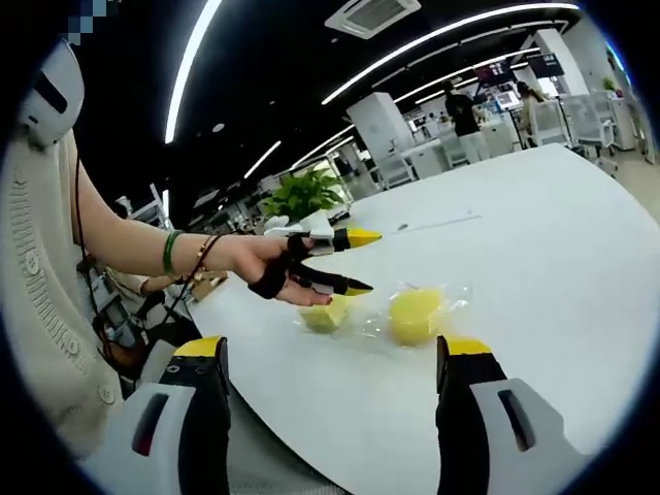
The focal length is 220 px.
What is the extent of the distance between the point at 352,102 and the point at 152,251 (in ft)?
20.410

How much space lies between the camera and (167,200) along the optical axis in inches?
150.55

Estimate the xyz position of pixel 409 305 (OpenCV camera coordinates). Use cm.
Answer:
(10.7, 8.4, 27.5)

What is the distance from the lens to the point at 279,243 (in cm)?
30.5

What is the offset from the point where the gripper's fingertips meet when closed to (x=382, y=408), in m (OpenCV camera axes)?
(0.046, 0.132, 0.063)

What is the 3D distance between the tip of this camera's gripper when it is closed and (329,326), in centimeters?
27.3

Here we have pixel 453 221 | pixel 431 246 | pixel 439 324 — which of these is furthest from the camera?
pixel 453 221

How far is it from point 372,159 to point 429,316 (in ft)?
19.684

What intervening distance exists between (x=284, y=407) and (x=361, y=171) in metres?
5.788

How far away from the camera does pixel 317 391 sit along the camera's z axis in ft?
0.848

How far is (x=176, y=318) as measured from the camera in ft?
3.331

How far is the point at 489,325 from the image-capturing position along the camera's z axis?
0.673 feet

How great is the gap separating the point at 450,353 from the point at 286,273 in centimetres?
25.2

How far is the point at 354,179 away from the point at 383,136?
1.449 metres

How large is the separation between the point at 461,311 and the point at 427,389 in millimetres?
121

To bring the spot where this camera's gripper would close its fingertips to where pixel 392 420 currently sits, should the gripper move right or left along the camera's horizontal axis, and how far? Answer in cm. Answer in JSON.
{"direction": "right", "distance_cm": 5.4}

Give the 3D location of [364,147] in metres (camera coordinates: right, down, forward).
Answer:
(0.923, -2.695, 5.649)

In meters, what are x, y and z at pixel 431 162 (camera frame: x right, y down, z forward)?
(1.459, -1.193, 2.788)

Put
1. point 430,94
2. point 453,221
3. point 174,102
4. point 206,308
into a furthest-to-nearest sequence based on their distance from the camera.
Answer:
1. point 430,94
2. point 174,102
3. point 206,308
4. point 453,221

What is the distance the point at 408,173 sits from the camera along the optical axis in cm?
302.5

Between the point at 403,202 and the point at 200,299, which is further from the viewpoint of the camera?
the point at 200,299

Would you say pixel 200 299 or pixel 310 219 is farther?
pixel 200 299

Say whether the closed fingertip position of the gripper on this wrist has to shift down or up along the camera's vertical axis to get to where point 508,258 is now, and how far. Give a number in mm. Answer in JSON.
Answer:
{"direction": "up", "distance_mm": 32}

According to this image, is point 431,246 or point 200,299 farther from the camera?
point 200,299

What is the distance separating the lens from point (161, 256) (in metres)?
0.248

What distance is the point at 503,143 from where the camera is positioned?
77.35 inches

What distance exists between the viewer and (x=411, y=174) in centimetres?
303.3
